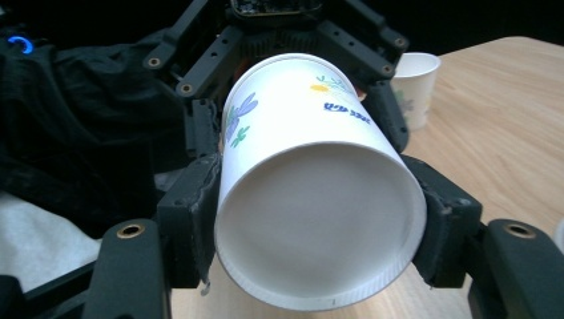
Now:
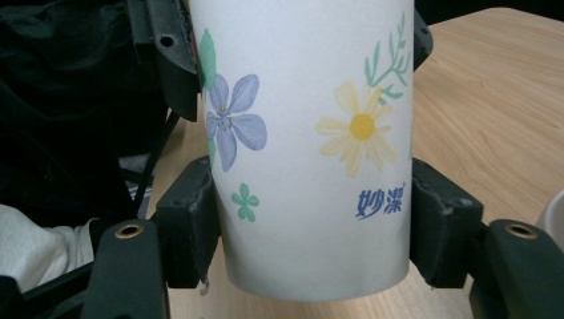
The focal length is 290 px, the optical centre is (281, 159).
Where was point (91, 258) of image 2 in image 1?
hidden
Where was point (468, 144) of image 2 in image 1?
[487, 168]
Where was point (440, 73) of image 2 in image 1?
[458, 100]
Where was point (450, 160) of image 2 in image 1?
[469, 183]
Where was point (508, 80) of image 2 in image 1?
[525, 107]
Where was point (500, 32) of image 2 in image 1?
[516, 61]
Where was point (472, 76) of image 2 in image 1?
[490, 103]
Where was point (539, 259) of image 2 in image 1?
on the gripper
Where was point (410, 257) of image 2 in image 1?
on the gripper
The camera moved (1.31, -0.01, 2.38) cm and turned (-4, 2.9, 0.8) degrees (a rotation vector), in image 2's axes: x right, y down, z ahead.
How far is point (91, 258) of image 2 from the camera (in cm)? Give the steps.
In image 1: hidden, so can't triangulate
Depth ≈ 27.4 cm
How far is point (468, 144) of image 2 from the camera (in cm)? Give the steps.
In image 1: (487, 168)
Lens distortion: small
Without the rotation = (487, 168) rotated by (4, -2.9, -0.8) degrees = (466, 145)
Parallax in x = 466 - 468 = -2 px, too small to triangulate
Depth ≈ 27.8 cm
